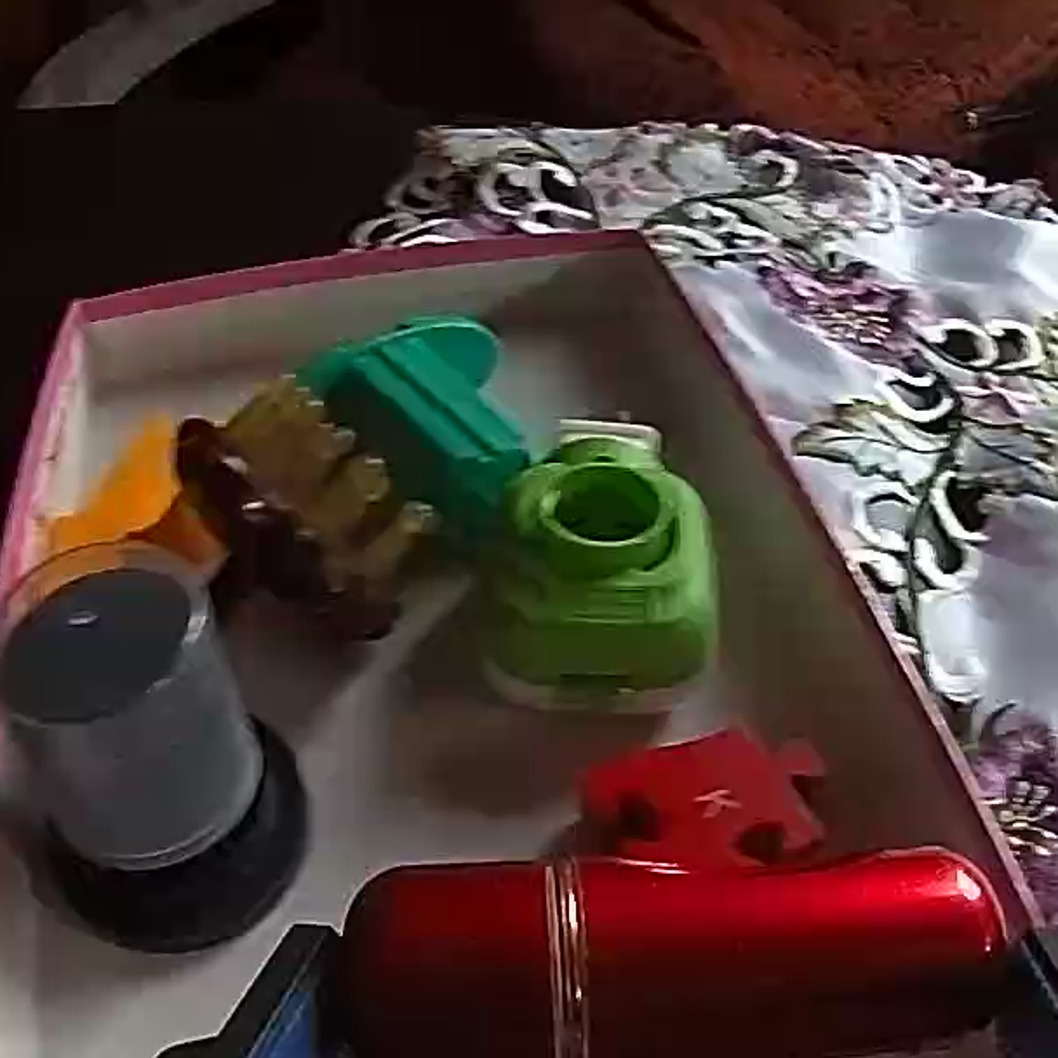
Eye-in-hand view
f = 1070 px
farthest of the pink-rimmed tray and the red tube	the pink-rimmed tray
the grey jar camera range	155 mm
the green block width estimate	51 mm
